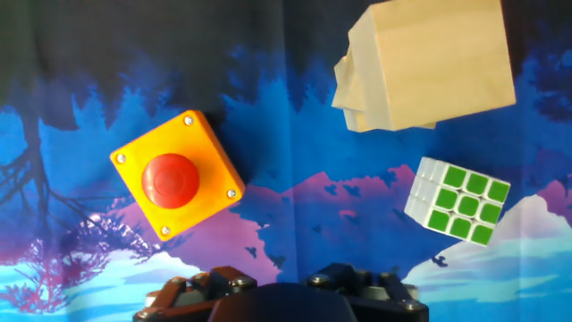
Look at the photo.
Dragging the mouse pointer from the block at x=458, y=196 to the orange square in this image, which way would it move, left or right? left
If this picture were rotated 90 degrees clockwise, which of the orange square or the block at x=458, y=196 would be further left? the block
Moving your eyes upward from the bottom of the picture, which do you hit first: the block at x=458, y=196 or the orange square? the block
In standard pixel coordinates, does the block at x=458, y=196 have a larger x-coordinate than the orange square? yes
